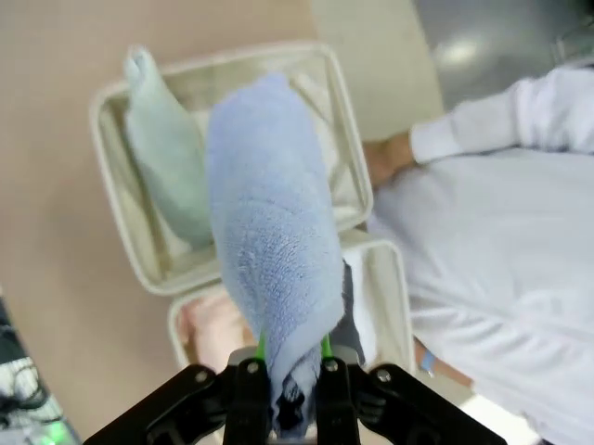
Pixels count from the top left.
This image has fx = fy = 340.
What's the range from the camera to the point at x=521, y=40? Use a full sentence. From where the picture was taken, the point at x=521, y=40 is about 177.6 centimeters away.
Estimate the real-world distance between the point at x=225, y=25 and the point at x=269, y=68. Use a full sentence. The point at x=225, y=25 and the point at x=269, y=68 sit about 14.0 centimeters from each other.
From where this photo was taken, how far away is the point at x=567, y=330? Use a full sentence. Looking through the camera, the point at x=567, y=330 is about 25.2 centimeters away.
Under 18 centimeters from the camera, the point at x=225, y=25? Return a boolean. False
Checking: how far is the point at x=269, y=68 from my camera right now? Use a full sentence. The distance from the camera to the point at x=269, y=68 is 37.3 centimeters.
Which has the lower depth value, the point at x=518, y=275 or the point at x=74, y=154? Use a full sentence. Measured from the camera, the closer of the point at x=518, y=275 and the point at x=74, y=154 is the point at x=518, y=275.
